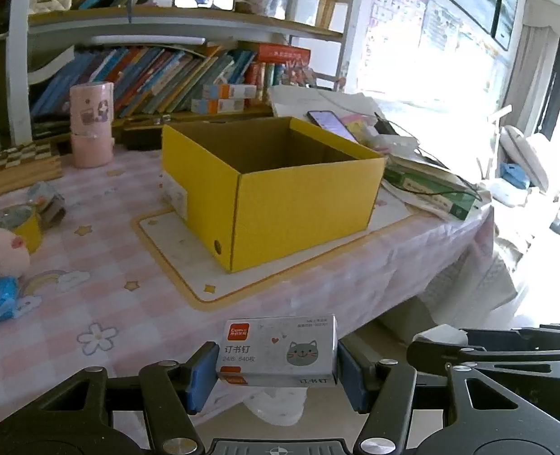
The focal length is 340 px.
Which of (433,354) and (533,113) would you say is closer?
(433,354)

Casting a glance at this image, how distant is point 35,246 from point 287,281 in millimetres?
329

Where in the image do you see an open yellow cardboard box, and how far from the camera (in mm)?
(275, 189), 350 mm

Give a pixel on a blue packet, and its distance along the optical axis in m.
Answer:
[1, 300], 0.247 m

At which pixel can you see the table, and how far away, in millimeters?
(107, 316), 291 millimeters

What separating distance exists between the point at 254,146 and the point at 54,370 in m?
0.46

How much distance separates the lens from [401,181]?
683 millimetres

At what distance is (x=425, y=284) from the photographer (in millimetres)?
688

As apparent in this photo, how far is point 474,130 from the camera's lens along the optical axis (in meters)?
2.23

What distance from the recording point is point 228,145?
0.54 metres

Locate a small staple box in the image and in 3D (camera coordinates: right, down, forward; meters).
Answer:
(278, 353), at (-0.001, 0.052, 0.134)

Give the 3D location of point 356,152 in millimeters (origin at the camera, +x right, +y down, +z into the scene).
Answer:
(115, -114, 493)

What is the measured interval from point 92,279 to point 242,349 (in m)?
0.27

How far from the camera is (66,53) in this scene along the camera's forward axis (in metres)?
0.58

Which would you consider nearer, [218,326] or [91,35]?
[218,326]

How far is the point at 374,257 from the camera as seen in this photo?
461 millimetres

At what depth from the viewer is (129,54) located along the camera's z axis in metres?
0.71

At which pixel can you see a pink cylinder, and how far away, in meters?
(91, 128), 0.555 meters

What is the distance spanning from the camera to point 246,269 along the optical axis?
0.39 metres

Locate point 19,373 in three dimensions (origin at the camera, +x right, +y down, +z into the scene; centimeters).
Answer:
(-23.1, 12.0, 21.0)

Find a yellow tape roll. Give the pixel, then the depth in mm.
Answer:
(19,223), 332 mm

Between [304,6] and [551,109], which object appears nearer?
[304,6]

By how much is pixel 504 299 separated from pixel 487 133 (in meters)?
1.91
